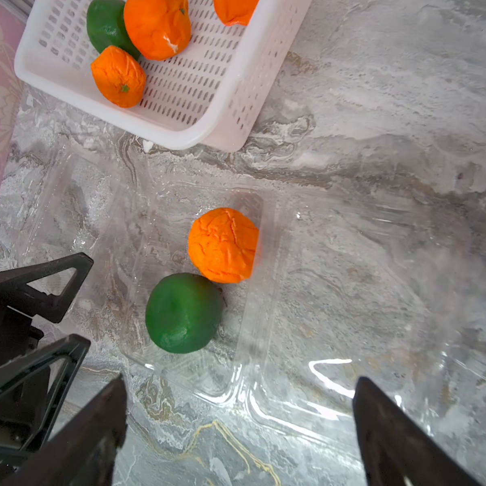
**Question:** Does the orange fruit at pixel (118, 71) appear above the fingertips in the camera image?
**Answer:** yes

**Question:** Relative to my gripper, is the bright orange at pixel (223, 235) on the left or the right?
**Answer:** left

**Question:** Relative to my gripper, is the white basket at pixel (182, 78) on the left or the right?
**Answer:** left

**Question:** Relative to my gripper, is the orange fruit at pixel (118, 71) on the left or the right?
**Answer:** left

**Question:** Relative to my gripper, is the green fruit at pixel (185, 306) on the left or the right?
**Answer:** left

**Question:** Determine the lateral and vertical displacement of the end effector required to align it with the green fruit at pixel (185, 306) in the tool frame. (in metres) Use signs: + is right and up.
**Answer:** -0.045, -0.067

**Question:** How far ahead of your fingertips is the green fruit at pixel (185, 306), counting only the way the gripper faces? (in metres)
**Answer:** 0.124

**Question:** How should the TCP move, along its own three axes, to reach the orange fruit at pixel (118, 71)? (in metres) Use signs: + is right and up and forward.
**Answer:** -0.149, 0.109, 0.326

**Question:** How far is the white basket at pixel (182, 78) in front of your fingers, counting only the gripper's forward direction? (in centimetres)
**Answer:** 34.3

